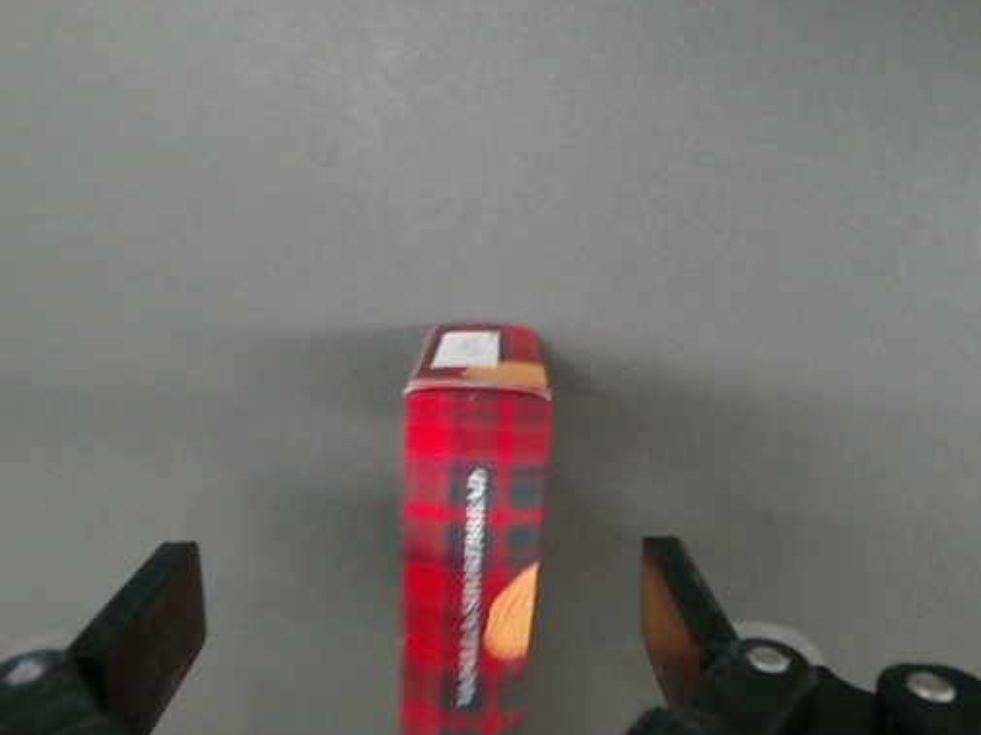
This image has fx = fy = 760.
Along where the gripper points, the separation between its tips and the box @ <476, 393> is 5 centimetres.
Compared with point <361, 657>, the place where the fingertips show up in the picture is higher.
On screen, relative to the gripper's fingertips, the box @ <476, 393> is higher.
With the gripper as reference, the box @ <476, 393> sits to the right.
